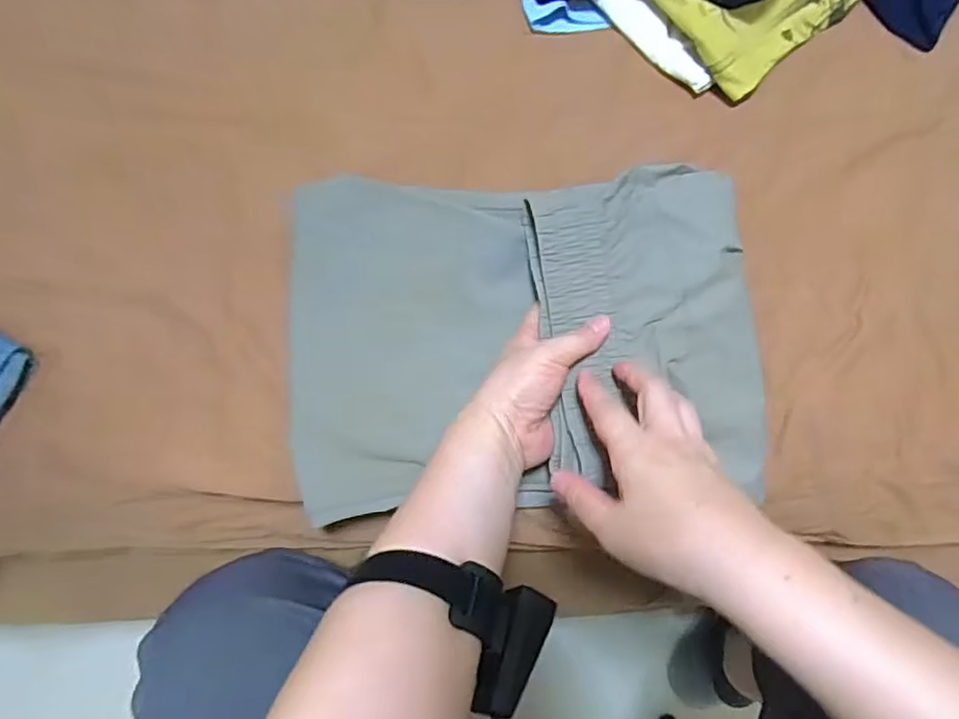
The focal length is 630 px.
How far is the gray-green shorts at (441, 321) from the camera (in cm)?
48.2
